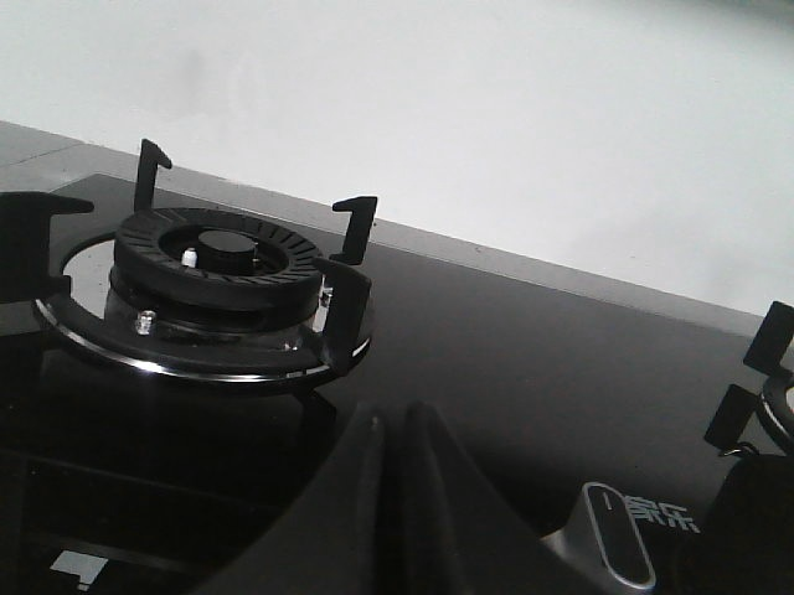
Prompt: Compute the lateral displacement of the bare burner located at (205,267) from the center of the fingertips.
Response: left: 9.9 cm

Prompt: Teleop check: in the wrist view, should I jog up or down to line up with the control knob located at (614,546), and how far?
Response: down: 6.8 cm

Prompt: how far forward along the gripper's axis is the control knob located at (614,546) relative to the finger tips
Response: ~4.5 cm

Prompt: left shift needed to align gripper with the control knob located at (614,546)?
Response: nope

